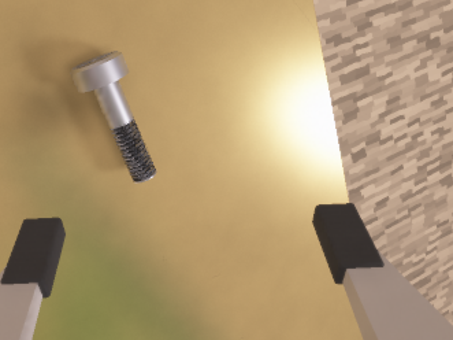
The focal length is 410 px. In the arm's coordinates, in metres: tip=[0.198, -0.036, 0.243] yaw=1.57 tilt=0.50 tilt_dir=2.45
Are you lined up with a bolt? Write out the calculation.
Bolt: pixel (115, 110)
Spot straight below the gripper: (102, 118)
Gap right in the picture ≈ 0.005 m
Gap up in the picture ≈ 0.008 m
Picture right, in the arm's axes = (cos(yaw), sin(yaw)) = (cos(1.57), sin(1.57)) = (0.001, 1.000)
Picture up, in the arm's axes = (-sin(yaw), cos(yaw)) = (-1.000, 0.001)
Move = gap right × picture right + gap up × picture up = 0.005 × (0.001, 1.000) + 0.008 × (-1.000, 0.001) = (-0.008, 0.005) m
New position = tip + move = (0.198, -0.036) + (-0.008, 0.005) = (0.190, -0.031) m
Length of the move = √((-0.008)² + 0.005²) = 0.009 m
Lined up (within 0.02 m)? 0.009 < 0.02, so yes
